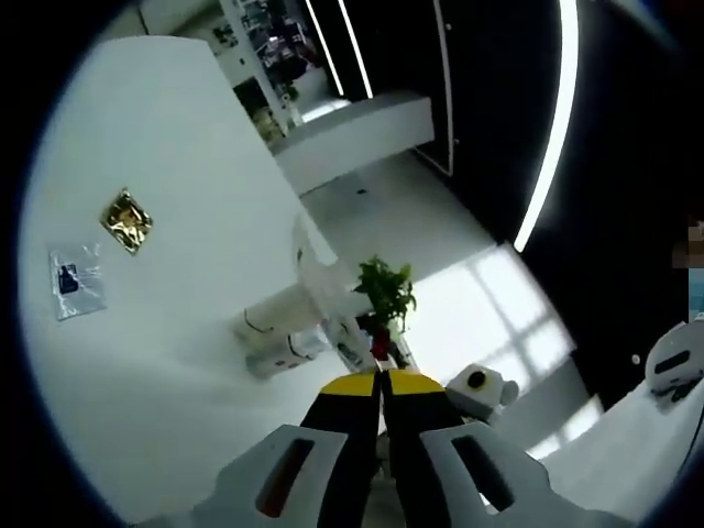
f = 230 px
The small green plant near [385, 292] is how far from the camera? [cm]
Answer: The small green plant near [385, 292] sits about 113.7 cm away.
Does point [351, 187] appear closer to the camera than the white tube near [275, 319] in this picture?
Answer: No.
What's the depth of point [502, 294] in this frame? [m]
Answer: Depth: 2.383 m.
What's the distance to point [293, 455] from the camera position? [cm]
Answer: Roughly 4.7 cm.
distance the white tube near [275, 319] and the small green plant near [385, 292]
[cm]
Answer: Approximately 87.7 cm.
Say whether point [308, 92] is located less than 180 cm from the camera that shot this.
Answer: No.
